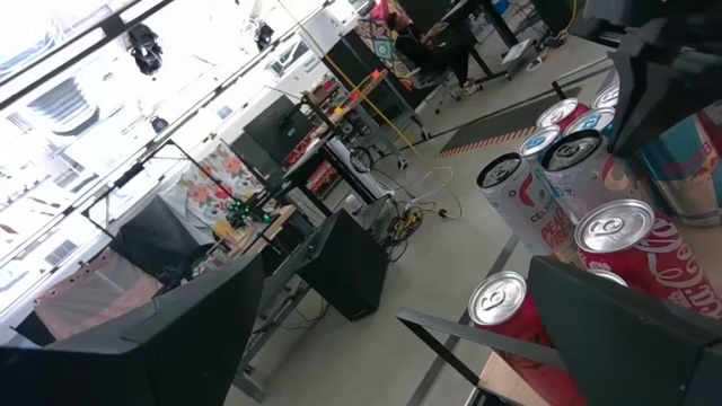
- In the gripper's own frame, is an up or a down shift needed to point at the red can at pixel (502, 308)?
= down
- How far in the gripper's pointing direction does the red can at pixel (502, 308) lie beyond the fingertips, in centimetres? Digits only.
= 14.9
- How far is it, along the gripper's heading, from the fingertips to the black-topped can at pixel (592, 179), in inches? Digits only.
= 8.2
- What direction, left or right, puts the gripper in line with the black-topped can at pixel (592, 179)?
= right
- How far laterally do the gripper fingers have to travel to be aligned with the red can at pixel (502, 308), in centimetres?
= 10.0 to the right
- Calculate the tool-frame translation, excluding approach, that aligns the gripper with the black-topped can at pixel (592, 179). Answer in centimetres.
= 18.7 to the right / 3.0 down
